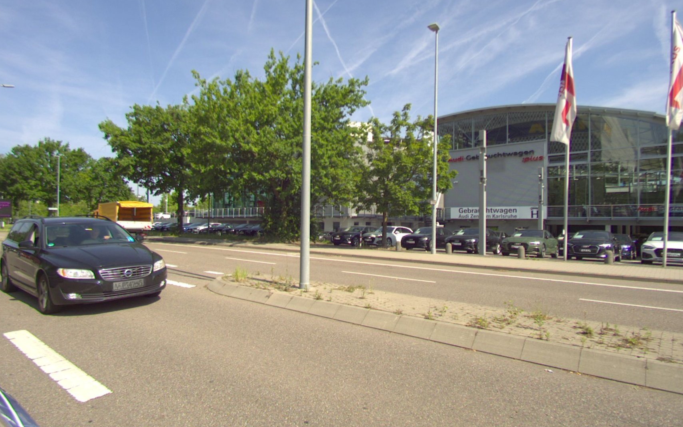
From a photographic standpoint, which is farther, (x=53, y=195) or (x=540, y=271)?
(x=53, y=195)

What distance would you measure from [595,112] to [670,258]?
1966 centimetres

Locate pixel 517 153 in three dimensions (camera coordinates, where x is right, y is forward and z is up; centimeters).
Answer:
(1514, 3485, 497)

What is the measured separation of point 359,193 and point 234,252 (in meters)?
7.67

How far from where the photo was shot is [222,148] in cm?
2354

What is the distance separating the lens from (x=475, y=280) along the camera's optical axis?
35.1 ft

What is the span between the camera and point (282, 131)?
2341cm

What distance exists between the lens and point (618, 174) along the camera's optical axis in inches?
1198

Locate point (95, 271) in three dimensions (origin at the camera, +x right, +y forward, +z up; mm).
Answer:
(-3956, 6267, -902)

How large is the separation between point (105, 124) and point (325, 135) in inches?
783

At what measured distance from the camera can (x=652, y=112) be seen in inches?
1122

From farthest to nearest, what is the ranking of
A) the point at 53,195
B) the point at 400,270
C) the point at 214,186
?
1. the point at 53,195
2. the point at 214,186
3. the point at 400,270

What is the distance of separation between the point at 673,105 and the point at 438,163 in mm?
8852

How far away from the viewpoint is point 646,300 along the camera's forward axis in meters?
8.05

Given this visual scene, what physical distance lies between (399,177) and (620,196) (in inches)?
2172

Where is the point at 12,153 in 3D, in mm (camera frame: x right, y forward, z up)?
(-50797, 59672, 8920)

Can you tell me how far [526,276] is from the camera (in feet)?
39.4

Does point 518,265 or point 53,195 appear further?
point 53,195

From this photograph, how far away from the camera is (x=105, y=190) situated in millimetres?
46444

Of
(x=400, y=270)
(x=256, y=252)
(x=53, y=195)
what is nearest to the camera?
(x=400, y=270)

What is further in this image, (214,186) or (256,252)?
(214,186)

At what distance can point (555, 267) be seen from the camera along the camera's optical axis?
45.2 feet

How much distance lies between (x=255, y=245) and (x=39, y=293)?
18.4 metres
